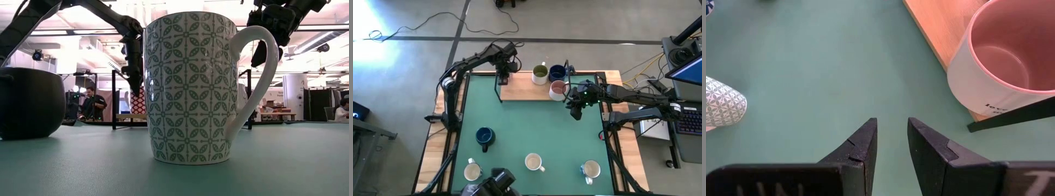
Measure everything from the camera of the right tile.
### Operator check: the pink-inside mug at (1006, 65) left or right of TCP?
Going by the photo, right.

